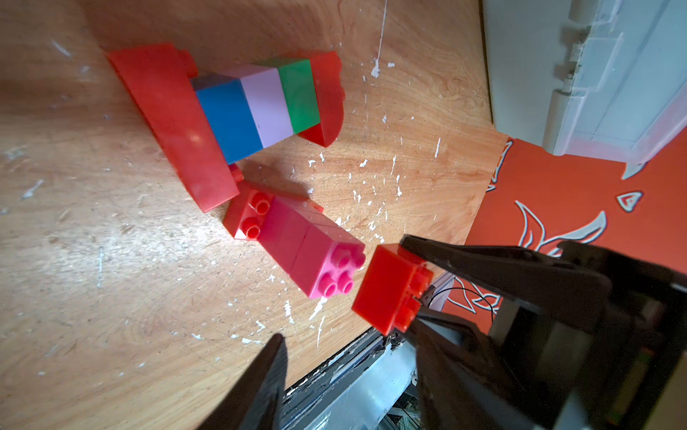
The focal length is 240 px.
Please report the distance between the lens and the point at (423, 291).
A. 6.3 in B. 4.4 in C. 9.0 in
B.
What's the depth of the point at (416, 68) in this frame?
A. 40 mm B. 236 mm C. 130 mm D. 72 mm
B.
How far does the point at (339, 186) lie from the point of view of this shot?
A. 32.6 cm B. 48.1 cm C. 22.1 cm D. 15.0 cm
C.
